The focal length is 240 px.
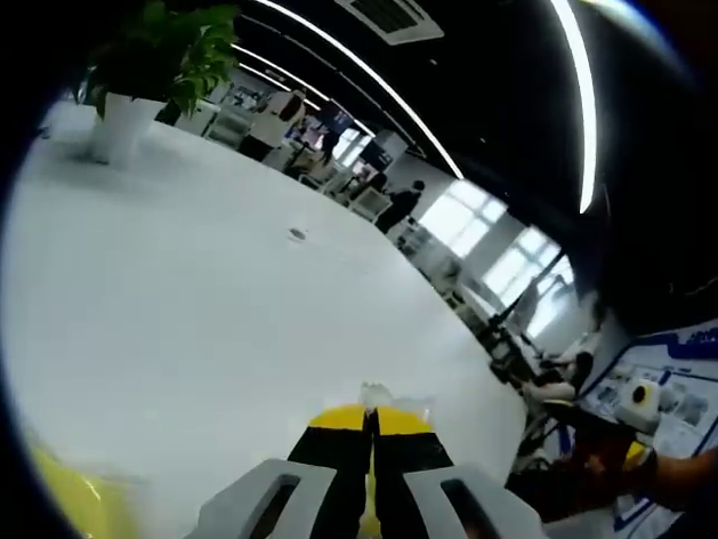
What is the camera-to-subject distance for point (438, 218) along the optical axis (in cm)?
495.5

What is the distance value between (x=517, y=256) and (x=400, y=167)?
3794 millimetres

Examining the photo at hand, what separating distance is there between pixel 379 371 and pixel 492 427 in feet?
0.978

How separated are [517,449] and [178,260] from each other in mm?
678

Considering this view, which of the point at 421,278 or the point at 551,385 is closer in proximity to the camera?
the point at 421,278

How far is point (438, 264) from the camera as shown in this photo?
4.590 metres

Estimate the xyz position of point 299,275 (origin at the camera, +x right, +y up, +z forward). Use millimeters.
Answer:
(-92, -9, 368)

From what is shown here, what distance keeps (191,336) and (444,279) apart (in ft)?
15.195

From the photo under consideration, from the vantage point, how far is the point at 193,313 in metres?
0.183

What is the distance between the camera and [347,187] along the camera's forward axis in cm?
337.1

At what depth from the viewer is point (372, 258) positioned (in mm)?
730

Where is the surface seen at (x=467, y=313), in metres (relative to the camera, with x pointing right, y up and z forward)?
(0.999, -0.394, 2.041)

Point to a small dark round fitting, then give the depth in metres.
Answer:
(296, 234), 0.490 metres

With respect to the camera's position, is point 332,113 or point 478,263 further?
point 478,263

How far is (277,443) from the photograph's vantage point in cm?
14.0

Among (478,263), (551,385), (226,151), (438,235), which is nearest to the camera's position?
(226,151)

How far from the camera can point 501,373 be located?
0.617 m

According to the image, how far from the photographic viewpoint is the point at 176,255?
8.57 inches
